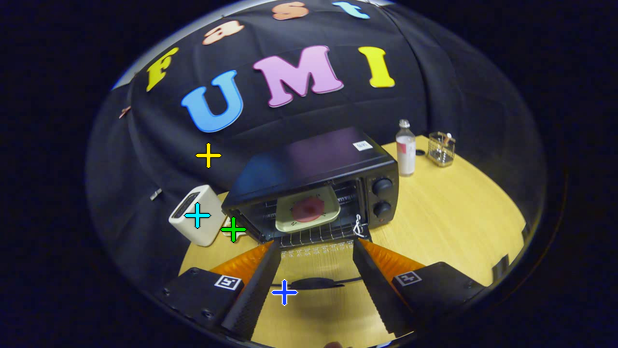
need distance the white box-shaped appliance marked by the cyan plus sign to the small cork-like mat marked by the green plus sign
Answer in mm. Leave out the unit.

133

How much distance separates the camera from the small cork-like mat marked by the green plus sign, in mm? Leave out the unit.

436

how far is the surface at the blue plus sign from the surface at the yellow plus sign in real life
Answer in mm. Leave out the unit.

801

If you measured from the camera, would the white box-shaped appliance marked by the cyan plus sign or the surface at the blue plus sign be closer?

surface at the blue plus sign

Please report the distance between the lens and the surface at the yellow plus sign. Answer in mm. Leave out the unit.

707

